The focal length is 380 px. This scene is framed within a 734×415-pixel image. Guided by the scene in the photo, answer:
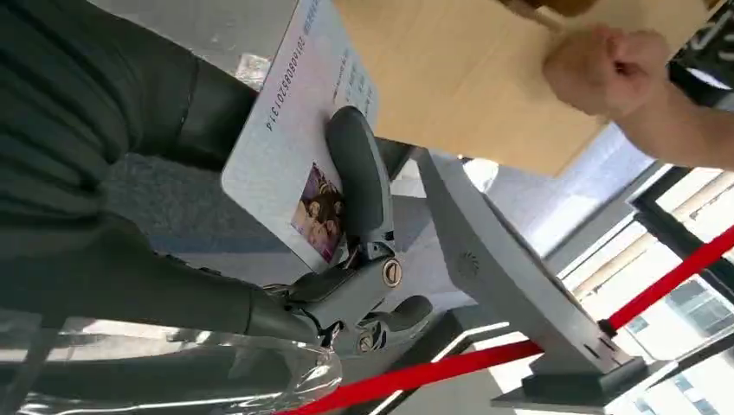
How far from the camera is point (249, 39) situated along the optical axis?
0.690 ft

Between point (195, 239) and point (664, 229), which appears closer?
point (195, 239)

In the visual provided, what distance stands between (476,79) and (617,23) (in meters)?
0.178

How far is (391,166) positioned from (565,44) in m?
1.053

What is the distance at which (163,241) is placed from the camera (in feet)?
4.289

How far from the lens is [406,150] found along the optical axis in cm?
137.5

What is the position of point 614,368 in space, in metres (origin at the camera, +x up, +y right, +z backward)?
(-0.403, 0.627, -0.940)

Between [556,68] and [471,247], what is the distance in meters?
0.927

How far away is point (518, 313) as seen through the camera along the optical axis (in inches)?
43.48

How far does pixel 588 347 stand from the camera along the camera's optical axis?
3.280 ft

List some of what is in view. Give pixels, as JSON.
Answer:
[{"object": "white photo ID card", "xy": [304, 147]}]

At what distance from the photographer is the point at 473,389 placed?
9.324 ft

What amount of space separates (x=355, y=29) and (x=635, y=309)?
4.601ft

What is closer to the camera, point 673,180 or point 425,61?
point 425,61

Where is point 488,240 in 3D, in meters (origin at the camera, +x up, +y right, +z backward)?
(-0.101, 0.399, -1.235)

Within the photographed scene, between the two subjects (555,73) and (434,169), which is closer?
(555,73)

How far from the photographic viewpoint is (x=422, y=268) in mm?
2254

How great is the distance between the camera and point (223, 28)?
0.659ft
